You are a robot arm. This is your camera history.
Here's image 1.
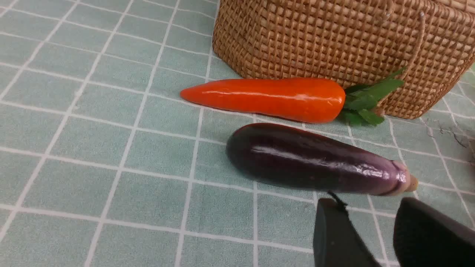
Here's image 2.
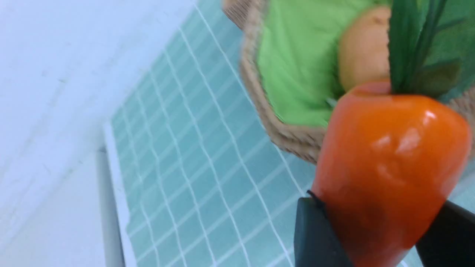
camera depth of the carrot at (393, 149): 8.2 centimeters.
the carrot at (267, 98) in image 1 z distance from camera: 27.8 centimeters.
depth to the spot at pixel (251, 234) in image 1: 21.6 centimeters.
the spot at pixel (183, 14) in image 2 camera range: 57.2 centimeters.
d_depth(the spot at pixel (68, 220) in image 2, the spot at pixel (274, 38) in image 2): 36.9 centimeters.
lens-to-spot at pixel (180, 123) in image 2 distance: 50.6 centimeters.
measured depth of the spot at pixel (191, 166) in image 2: 46.2 centimeters.
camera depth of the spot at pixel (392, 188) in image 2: 8.5 centimeters.
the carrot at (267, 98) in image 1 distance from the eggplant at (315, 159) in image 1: 7.5 centimeters.
